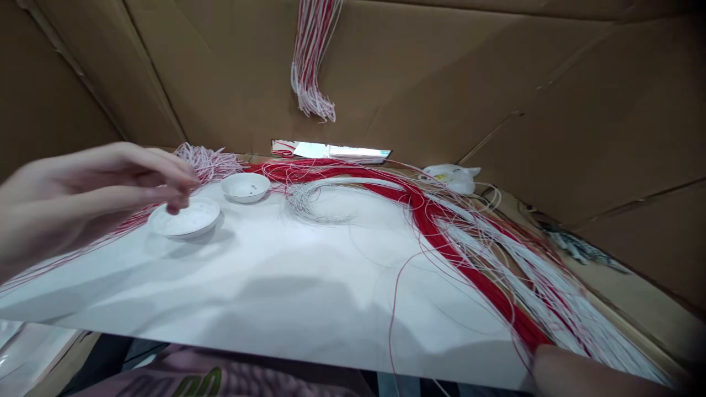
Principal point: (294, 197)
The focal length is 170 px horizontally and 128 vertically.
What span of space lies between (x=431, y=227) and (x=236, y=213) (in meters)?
0.45

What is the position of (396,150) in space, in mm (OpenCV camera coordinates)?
(335, -204, 570)

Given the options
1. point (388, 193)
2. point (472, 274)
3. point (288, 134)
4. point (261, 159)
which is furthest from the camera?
point (261, 159)

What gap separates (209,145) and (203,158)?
18.5cm

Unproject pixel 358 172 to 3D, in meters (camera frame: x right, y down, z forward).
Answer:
(0.208, -0.107, 0.567)

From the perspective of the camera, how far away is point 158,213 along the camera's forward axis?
1.089 feet

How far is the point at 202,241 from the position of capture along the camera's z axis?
0.33 metres

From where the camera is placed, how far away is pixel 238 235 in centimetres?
34.8

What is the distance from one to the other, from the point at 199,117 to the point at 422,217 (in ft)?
2.32

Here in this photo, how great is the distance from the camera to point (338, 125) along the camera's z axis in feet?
1.71

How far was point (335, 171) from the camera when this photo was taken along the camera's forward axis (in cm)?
56.4

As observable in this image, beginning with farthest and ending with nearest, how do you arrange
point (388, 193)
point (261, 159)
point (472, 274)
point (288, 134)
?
point (261, 159)
point (288, 134)
point (388, 193)
point (472, 274)

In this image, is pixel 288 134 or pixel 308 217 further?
pixel 288 134

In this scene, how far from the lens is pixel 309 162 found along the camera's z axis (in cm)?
58.9

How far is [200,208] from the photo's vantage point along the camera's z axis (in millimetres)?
363

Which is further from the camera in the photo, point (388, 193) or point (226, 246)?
point (388, 193)

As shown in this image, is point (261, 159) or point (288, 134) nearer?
point (288, 134)

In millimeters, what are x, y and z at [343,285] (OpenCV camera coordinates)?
(80, 189, 283)

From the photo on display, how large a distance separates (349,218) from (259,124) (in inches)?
17.45

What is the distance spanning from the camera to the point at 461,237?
14.79 inches

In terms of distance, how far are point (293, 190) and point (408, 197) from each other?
1.030 ft

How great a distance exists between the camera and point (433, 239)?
37.4cm

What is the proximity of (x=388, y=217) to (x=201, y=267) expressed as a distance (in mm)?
414
